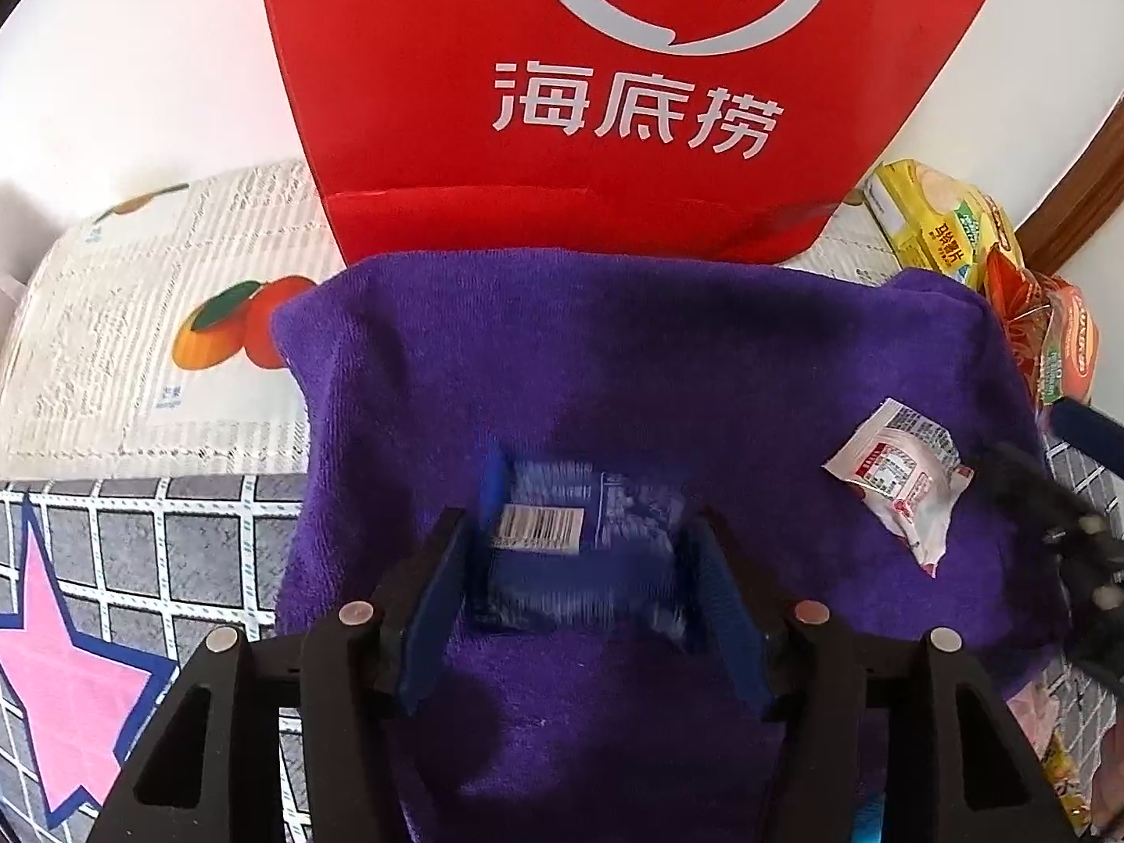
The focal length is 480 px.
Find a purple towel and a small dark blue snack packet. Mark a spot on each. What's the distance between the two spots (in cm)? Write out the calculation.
Purple towel: pixel (567, 748), depth ≈ 12.5 cm
Small dark blue snack packet: pixel (576, 543), depth ≈ 10.6 cm
Offset across the image ≈ 8.0 cm
Depth offset = 12.5 - 10.6 = 1.9 cm
Distance = √(offset across the image² + depth offset²) = √(8.0² + 1.9²) = 8.2 cm
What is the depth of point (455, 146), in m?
0.140
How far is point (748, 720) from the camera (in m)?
0.135
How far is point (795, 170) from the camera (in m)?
0.158
